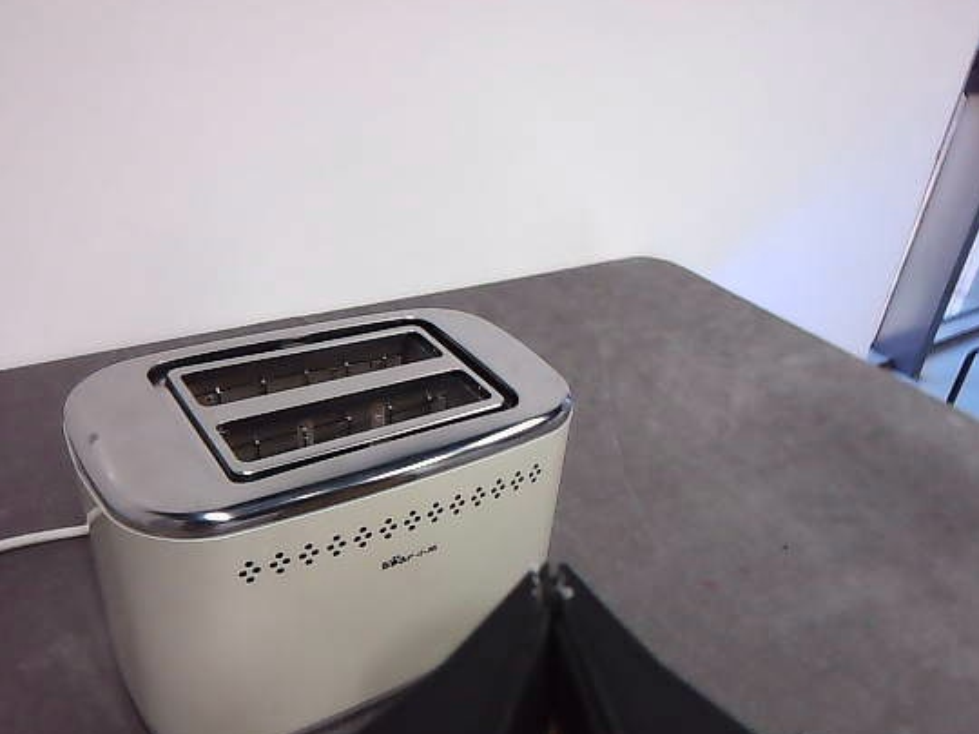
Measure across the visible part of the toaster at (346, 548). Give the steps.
Physical size: about 21.6 cm
Opposite edges: (298, 327), (379, 696)
Apparent size = sqrt((379 - 298)^2 + (696 - 327)^2) = 378 px
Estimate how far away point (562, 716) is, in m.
0.109
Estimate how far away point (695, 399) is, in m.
0.851
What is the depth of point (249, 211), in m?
0.797
